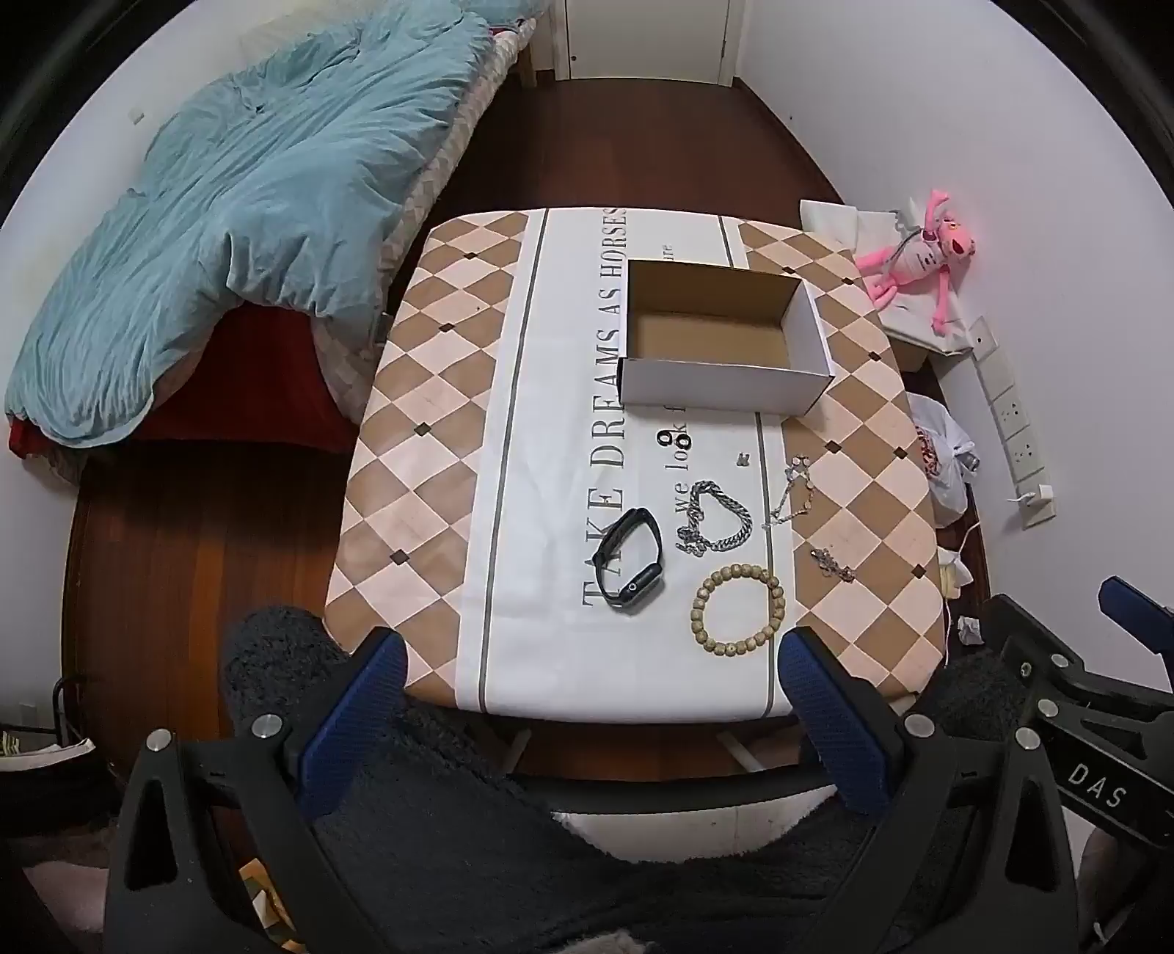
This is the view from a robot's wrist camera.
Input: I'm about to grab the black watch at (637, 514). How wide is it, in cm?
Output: About 7 cm.
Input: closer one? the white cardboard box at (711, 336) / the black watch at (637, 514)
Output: The black watch.
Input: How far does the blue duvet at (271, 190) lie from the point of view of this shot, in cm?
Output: About 34 cm.
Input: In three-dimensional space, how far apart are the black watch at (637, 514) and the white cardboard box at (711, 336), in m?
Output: About 0.21 m.
